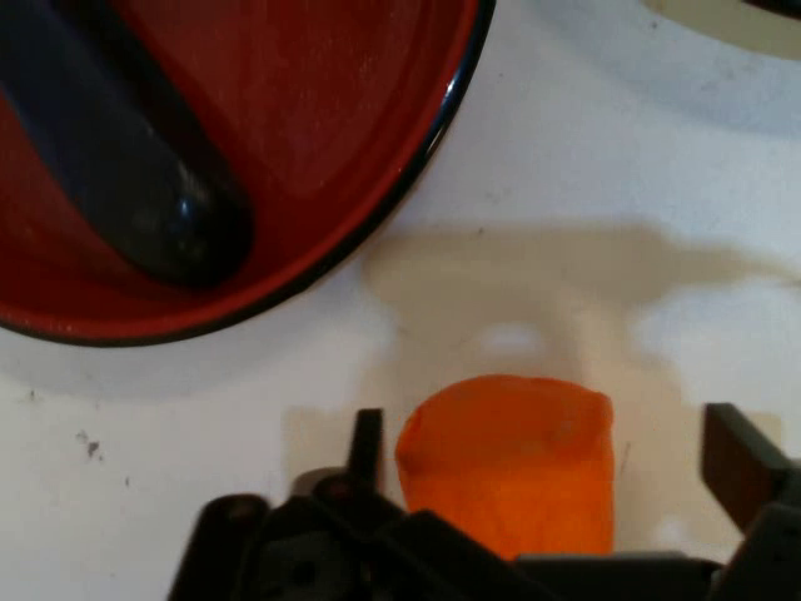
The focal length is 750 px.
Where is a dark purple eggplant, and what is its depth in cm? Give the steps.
Location: (120, 163)
Endpoints: (56, 180), (178, 93)
Apparent span = sqrt((178 - 56)**2 + (180 - 93)**2) = 150 px
Physical span ~ 4.5 cm
Distance from the camera = focal length * physical span / apparent span = 750 * 4.5 / 150 = 22.5 cm
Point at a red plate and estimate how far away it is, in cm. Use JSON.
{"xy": [313, 124], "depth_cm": 24.2}
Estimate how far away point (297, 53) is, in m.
0.243
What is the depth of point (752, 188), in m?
0.216
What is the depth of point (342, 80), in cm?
23.9
